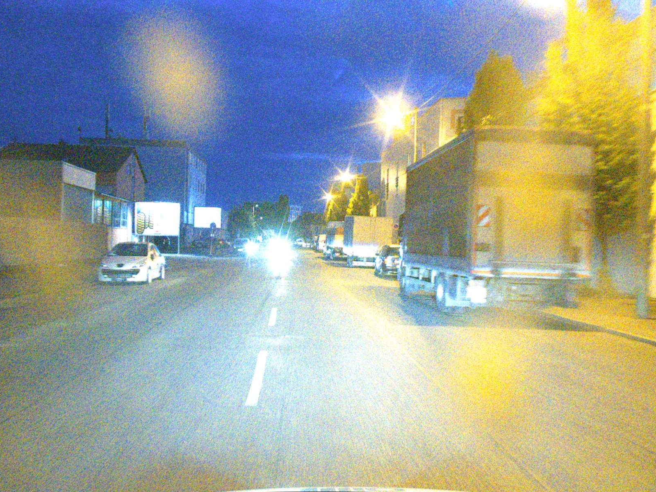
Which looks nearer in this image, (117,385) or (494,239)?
(117,385)

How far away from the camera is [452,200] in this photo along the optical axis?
1525 cm

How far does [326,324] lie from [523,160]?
5207 mm

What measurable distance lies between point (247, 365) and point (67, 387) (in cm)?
219

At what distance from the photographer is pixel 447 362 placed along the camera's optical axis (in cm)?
866

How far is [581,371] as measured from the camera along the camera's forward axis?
27.0ft

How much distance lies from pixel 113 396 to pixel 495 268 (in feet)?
29.5

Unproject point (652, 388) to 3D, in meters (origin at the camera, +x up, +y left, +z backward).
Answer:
(-1.48, -3.54, -7.28)

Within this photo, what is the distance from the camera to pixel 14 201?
132ft

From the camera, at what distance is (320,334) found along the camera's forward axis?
36.3 ft

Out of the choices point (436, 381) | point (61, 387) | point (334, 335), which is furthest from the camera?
point (334, 335)

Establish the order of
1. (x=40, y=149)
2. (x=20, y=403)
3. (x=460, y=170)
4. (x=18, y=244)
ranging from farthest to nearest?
(x=40, y=149) → (x=18, y=244) → (x=460, y=170) → (x=20, y=403)

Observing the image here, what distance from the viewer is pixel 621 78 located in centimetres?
1822

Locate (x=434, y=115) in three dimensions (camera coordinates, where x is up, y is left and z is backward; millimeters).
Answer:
(9309, -7954, -49523)

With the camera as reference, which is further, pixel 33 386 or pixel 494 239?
pixel 494 239

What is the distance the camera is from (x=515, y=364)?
28.5 ft

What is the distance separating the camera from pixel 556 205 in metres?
13.7

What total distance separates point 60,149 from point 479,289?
227 feet

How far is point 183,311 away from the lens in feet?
47.6

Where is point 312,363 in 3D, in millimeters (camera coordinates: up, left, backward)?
(-1402, 196, -8337)

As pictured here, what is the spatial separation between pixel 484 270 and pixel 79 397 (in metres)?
9.20

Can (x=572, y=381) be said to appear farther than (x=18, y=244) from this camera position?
No

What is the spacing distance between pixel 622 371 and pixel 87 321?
9308 millimetres
